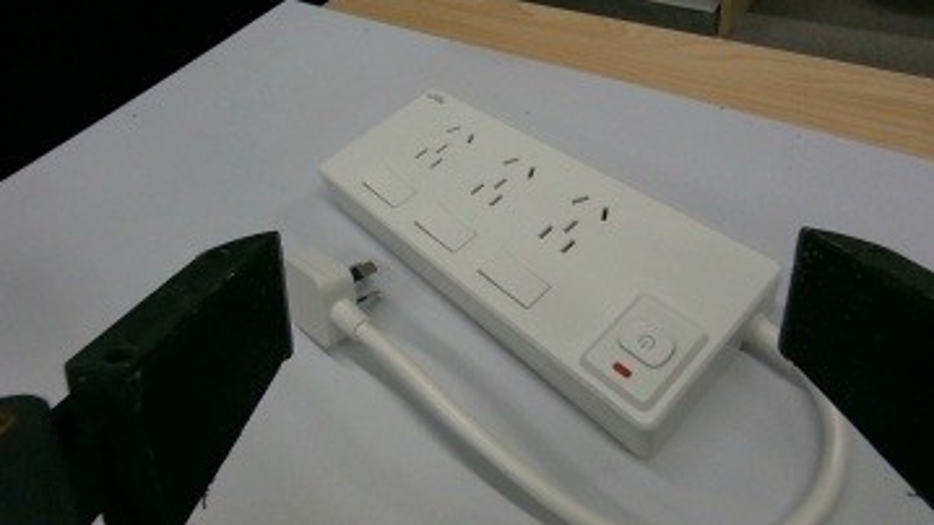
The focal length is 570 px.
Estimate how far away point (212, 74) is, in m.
0.453
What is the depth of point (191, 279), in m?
0.077
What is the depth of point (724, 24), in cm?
138.1
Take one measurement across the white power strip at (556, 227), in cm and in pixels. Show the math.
Actual span: about 8.7 cm
Opposite edges: (479, 320), (600, 175)
Apparent span = sqrt((600 - 479)^2 + (320 - 175)^2) = 189 px
